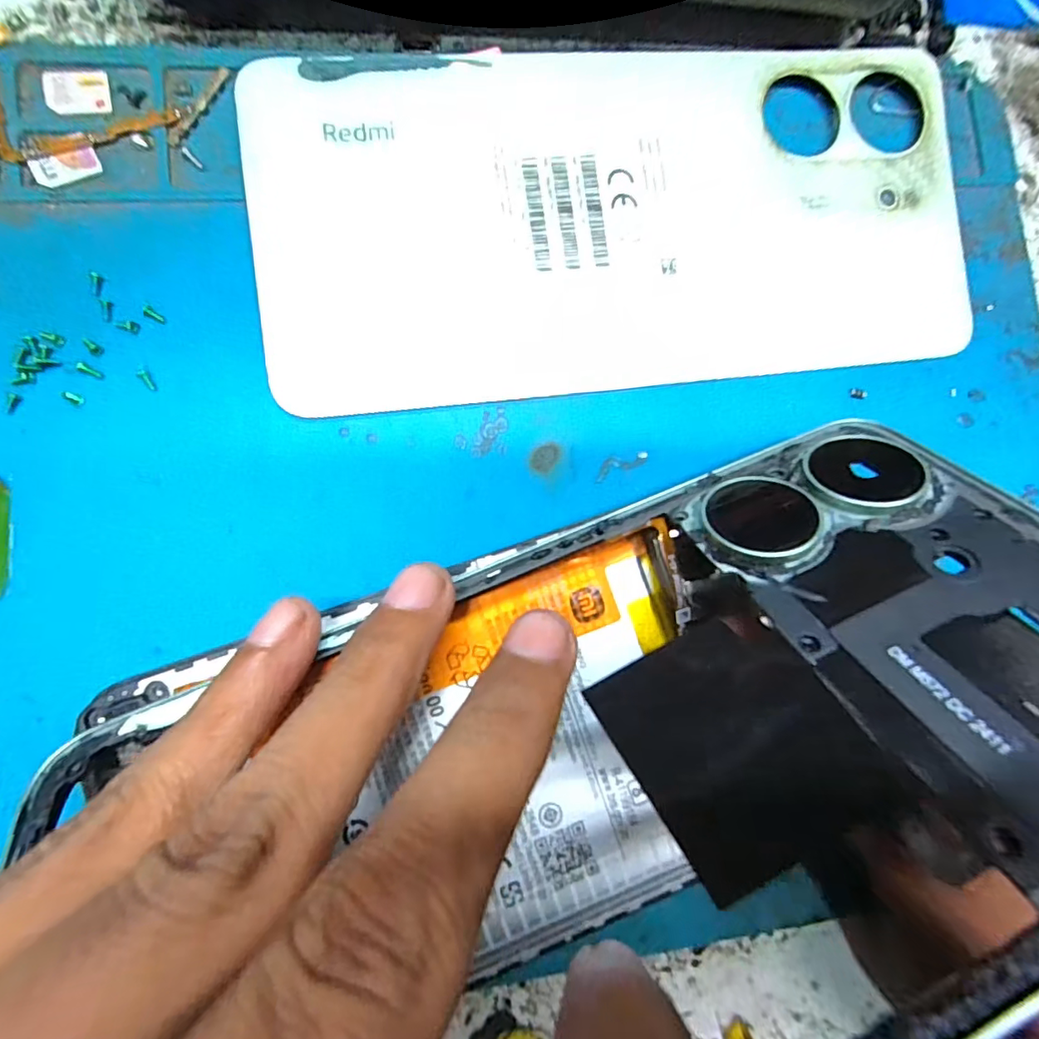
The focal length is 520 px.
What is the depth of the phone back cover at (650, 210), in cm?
11.7
